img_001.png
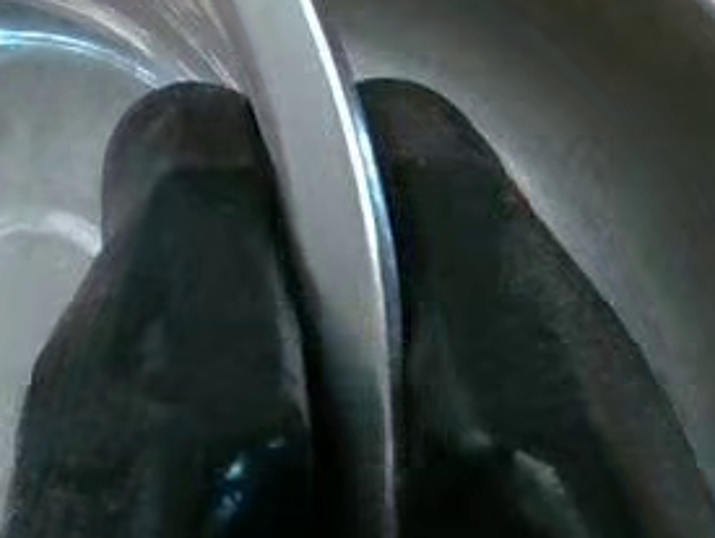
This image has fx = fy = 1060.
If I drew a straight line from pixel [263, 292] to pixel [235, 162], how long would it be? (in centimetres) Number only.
1.2
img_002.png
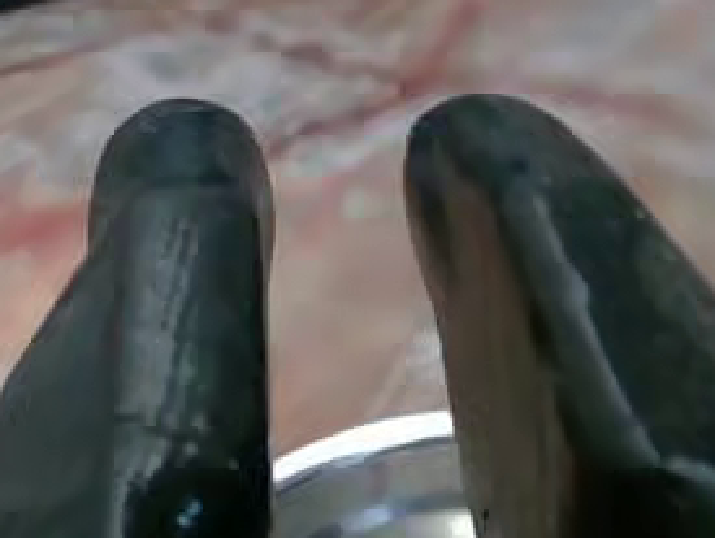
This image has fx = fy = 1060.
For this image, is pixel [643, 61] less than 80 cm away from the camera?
Yes.
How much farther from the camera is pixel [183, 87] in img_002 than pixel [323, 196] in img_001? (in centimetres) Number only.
54.3
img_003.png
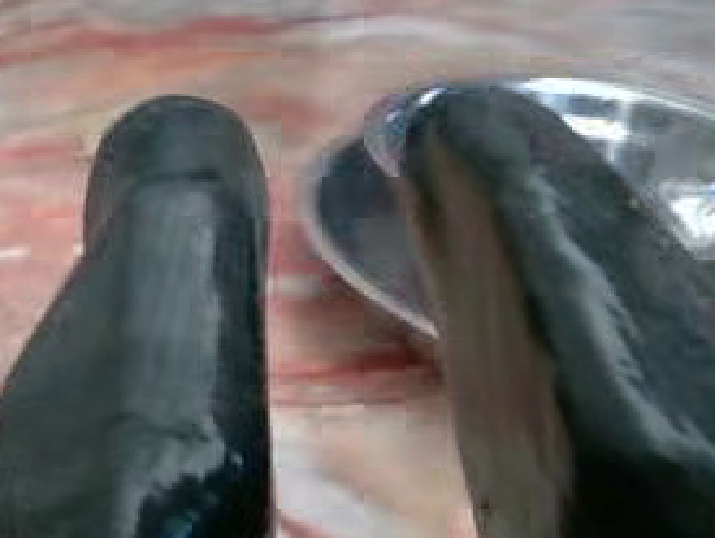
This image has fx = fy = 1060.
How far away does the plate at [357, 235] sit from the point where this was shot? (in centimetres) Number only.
35.9
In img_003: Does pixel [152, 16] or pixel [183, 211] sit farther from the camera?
pixel [152, 16]
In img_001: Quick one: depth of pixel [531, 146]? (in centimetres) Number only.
13.6
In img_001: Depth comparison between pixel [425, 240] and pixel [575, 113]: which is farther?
pixel [575, 113]
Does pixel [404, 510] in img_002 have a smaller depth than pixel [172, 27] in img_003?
Yes.
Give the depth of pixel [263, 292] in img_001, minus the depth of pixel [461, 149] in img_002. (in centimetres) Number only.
-3.1
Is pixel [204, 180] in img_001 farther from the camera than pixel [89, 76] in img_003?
No.
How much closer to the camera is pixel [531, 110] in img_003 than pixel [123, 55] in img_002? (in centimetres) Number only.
58.2
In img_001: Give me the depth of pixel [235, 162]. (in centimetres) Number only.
7.0
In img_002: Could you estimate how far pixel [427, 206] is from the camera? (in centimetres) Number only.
10.4
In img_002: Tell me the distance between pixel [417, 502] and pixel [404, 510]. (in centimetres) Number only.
0.4
